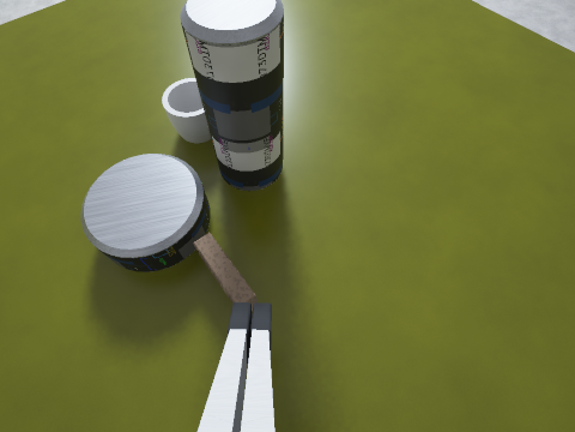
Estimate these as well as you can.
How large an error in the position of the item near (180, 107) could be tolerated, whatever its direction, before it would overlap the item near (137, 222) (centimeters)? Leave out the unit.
3
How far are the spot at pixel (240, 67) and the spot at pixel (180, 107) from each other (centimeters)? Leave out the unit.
15
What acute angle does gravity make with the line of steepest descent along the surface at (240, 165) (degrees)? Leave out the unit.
0
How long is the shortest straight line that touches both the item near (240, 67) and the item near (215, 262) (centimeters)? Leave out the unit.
5
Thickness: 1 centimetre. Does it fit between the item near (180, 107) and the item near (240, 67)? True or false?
true
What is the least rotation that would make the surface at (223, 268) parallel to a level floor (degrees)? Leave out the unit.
0
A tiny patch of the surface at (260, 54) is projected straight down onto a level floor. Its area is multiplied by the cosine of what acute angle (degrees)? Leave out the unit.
90
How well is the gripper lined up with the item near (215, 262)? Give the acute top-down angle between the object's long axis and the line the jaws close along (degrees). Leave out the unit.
52
